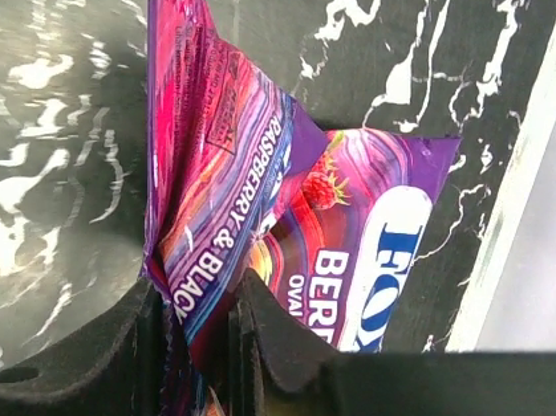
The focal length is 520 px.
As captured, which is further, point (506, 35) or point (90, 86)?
point (506, 35)

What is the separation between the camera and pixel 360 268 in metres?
0.175

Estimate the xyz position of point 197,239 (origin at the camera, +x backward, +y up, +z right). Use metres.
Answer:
(-0.108, -0.006, -0.017)

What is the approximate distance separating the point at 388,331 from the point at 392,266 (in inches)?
4.17

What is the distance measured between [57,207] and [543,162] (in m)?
0.257

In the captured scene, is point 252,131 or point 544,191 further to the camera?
point 544,191

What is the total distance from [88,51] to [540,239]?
0.837ft

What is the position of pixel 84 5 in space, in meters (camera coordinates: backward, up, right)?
(-0.199, 0.079, -0.076)

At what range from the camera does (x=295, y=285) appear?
6.52 inches

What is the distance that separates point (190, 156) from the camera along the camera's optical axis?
108mm

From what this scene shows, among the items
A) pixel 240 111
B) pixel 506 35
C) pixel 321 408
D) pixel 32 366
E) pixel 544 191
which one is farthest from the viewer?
pixel 544 191

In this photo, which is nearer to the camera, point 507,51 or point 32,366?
point 32,366

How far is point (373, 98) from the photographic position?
0.805 feet

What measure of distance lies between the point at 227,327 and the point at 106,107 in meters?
0.133

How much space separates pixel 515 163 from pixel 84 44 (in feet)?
0.724

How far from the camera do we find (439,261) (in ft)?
0.914

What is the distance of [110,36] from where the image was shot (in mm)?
205

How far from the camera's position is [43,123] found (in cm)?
20.4

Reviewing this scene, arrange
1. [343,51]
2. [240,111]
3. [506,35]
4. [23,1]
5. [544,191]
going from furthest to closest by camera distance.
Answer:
[544,191], [506,35], [343,51], [23,1], [240,111]

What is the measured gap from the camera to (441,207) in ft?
0.888

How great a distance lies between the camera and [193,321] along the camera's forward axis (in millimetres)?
108

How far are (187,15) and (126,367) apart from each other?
0.234ft

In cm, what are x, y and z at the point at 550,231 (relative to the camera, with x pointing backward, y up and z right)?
(-30.0, -1.3, 14.8)
